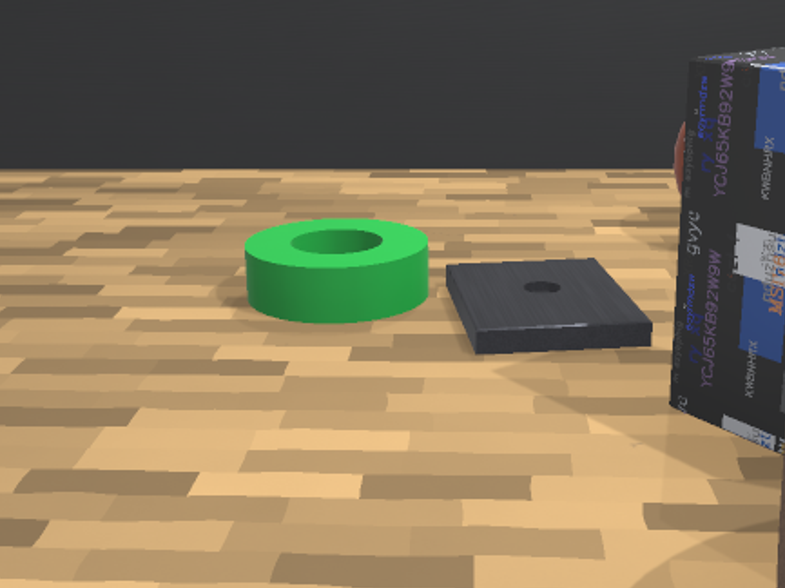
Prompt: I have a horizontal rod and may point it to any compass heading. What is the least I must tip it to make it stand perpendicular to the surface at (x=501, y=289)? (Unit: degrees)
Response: about 90 deg

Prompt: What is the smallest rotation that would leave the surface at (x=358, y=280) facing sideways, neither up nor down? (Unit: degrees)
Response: about 0 deg

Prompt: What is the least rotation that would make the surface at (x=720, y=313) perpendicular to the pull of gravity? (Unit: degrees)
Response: about 90 deg

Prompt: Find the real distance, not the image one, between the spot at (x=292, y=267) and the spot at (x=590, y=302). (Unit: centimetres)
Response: about 10cm

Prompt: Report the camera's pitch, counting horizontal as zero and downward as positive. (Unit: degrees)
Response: about 18 deg

